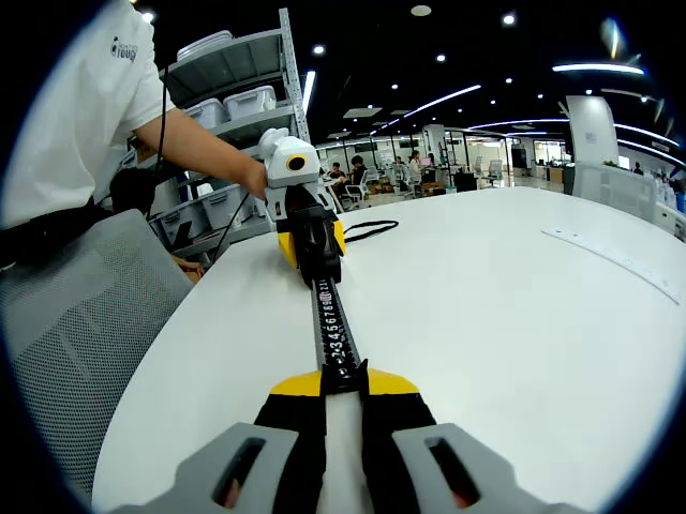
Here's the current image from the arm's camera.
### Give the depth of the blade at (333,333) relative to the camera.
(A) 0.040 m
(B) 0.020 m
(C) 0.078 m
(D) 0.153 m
(D)

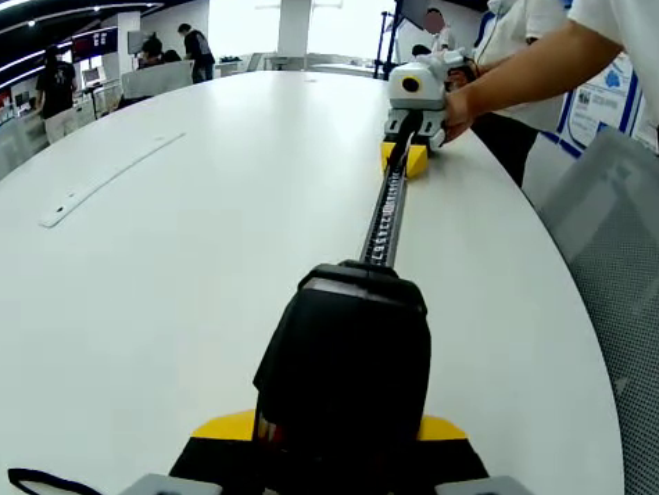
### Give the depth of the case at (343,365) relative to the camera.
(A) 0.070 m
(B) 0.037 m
(A)

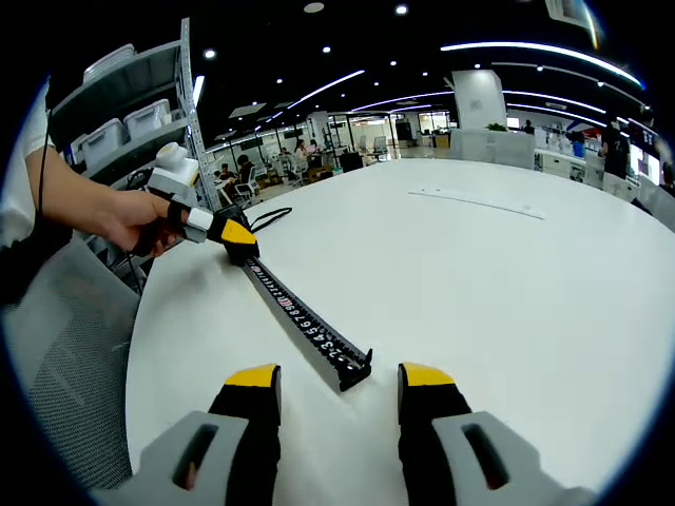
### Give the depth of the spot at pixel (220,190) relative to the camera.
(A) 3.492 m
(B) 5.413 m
(A)

